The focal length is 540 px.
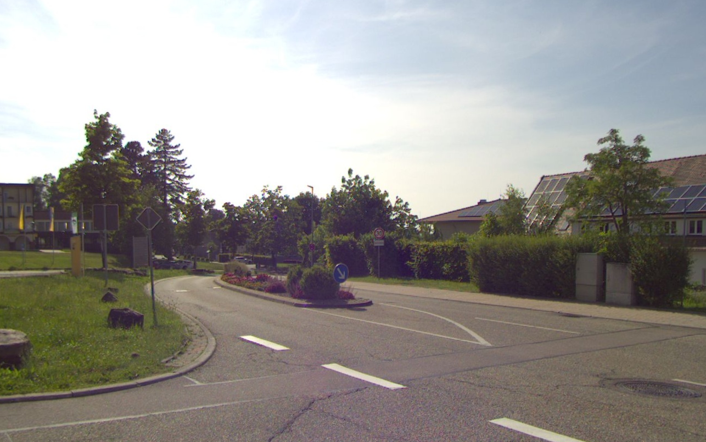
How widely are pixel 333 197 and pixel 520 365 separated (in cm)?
3980

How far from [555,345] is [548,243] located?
10.6 m

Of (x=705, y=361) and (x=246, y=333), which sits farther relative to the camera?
(x=246, y=333)

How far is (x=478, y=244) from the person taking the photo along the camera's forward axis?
879 inches

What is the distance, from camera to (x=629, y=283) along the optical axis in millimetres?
17146

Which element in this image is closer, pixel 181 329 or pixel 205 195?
pixel 181 329

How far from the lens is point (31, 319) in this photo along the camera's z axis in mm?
9098

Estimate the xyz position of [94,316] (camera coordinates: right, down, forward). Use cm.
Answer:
(-492, 174, 970)

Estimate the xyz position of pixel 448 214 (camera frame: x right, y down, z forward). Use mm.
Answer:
(12366, -769, 73798)

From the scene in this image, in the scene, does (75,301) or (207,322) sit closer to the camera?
(207,322)

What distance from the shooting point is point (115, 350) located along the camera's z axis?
7.19 metres

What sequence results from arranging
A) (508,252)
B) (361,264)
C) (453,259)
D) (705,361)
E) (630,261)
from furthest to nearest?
(361,264)
(453,259)
(508,252)
(630,261)
(705,361)

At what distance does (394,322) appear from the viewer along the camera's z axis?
1222cm

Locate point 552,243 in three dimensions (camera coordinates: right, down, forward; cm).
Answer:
(684, 78, 1966)

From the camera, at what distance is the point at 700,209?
3765cm

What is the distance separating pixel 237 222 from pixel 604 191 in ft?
196

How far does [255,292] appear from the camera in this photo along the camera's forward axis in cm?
2014

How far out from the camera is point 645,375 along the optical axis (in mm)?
7502

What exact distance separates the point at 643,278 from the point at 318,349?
12.3 m

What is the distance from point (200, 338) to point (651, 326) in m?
9.79

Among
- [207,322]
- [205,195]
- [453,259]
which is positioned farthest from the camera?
[205,195]

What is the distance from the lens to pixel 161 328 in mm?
9227

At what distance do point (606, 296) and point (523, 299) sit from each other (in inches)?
93.2
